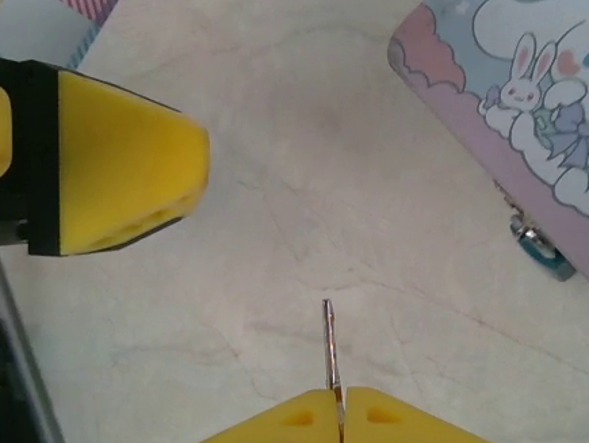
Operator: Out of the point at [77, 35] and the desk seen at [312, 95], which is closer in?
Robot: The desk seen at [312, 95].
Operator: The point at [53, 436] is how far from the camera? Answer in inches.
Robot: ~15.9 in.
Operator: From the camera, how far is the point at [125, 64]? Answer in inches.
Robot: ~20.7 in.
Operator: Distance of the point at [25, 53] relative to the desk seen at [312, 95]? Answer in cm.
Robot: ~43.9 cm.
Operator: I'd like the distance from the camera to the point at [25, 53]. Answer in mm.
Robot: ~623 mm.
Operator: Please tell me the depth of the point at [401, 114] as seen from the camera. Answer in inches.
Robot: ~11.4 in.
